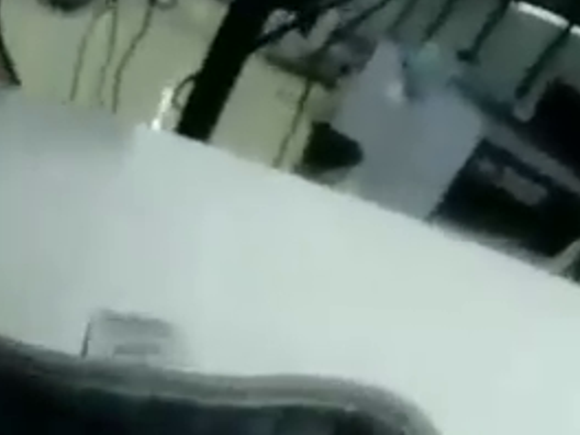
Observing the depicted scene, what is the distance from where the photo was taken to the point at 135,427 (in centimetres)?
13.5

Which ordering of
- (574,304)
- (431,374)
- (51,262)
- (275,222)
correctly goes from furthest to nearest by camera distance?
(574,304) > (275,222) > (431,374) > (51,262)

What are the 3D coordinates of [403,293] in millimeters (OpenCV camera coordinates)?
(62, 41, 247)

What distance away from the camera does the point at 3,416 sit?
0.395ft

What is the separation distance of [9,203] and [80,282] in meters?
0.051

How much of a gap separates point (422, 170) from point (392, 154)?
212 mm

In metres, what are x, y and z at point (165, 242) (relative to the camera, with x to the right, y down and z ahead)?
(-0.053, 0.010, 0.193)

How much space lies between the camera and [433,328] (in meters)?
0.232

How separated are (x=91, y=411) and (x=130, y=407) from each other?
14 millimetres

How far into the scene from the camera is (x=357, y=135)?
2359 mm

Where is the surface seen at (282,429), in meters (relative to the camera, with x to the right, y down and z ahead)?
(-0.004, 0.072, 0.148)

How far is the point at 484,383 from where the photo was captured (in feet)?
0.687

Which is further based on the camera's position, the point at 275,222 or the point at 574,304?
the point at 574,304

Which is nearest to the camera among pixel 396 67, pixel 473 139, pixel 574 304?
pixel 574 304

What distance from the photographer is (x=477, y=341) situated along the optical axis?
24.0cm

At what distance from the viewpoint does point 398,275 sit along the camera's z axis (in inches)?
10.27

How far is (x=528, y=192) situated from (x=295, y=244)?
2.034 meters

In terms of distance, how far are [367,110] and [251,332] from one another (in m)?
2.260

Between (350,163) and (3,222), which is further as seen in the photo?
(350,163)

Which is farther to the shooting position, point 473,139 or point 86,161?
point 473,139

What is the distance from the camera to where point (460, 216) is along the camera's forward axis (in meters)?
2.005

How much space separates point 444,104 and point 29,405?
1981 mm

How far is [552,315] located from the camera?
0.326 m
